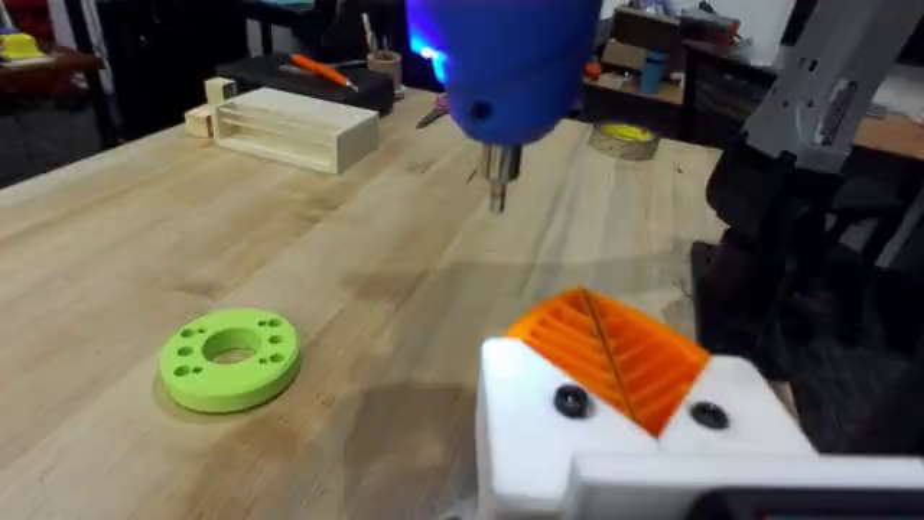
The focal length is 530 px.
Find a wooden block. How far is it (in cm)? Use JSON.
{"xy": [296, 127], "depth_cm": 66.4}
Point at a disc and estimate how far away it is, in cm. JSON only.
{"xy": [228, 356], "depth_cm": 37.4}
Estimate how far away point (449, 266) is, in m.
0.508
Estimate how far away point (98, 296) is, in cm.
42.0
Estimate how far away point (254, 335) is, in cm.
37.5
